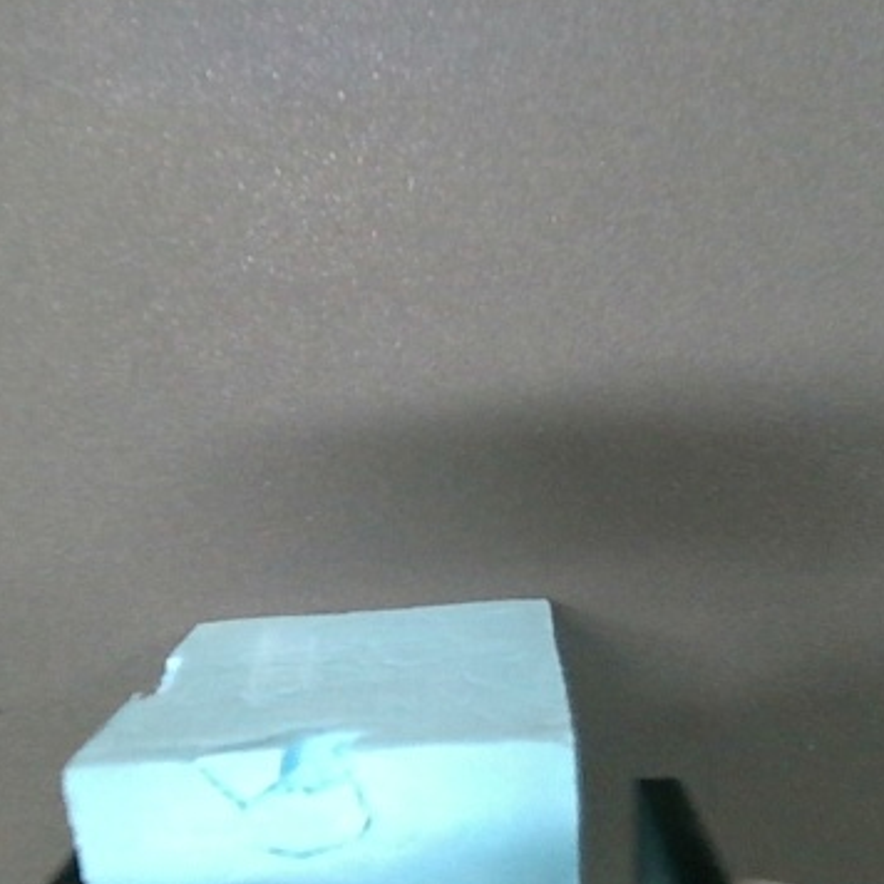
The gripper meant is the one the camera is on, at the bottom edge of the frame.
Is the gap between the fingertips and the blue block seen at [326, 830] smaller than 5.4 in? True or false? True.
